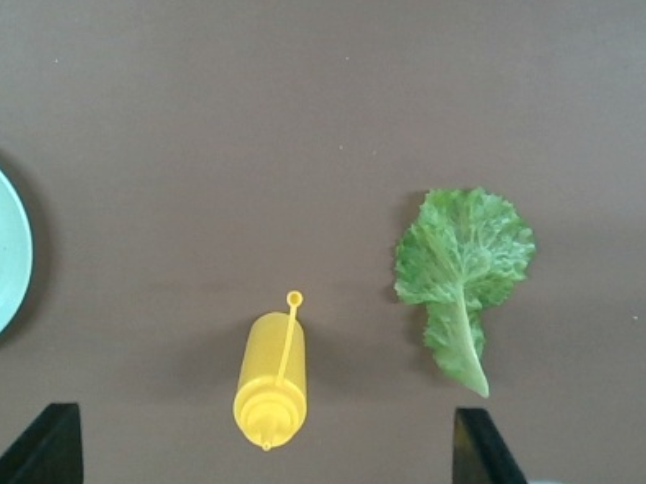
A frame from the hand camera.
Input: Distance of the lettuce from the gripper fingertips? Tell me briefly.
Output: Measured at the fingertips, my distance to the lettuce is 394 millimetres.
